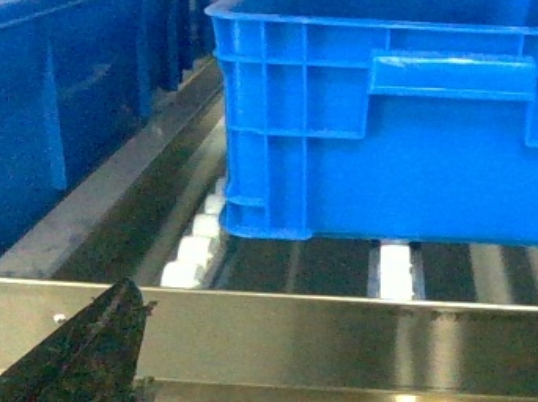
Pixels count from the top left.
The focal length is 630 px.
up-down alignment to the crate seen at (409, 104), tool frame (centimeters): down: 10.8
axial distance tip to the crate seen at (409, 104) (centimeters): 29.3
